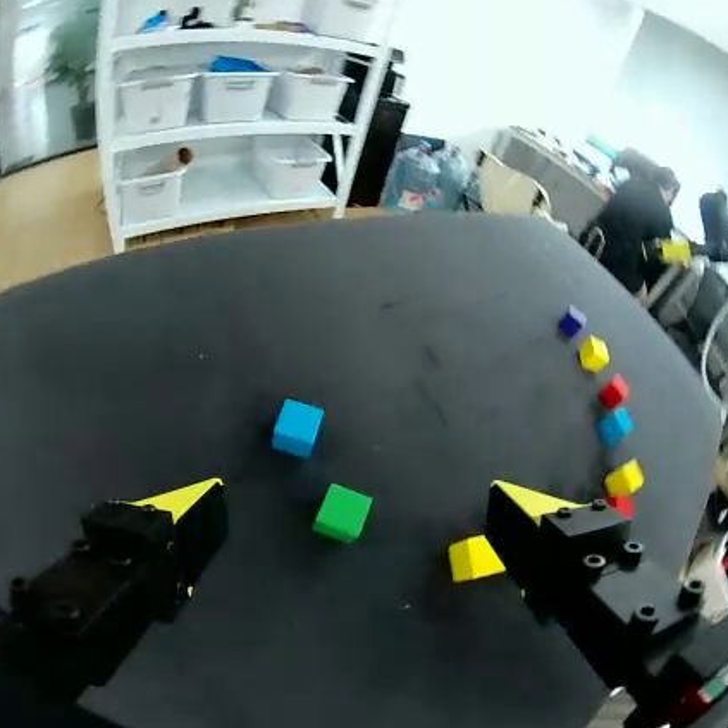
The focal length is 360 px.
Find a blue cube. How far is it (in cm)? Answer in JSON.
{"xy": [298, 419], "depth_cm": 25.9}
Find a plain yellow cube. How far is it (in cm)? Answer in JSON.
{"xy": [474, 560], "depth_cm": 21.5}
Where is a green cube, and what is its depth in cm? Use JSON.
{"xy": [345, 510], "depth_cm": 22.3}
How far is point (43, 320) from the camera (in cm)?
27.7
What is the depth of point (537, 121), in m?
2.36
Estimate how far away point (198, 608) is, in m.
0.18
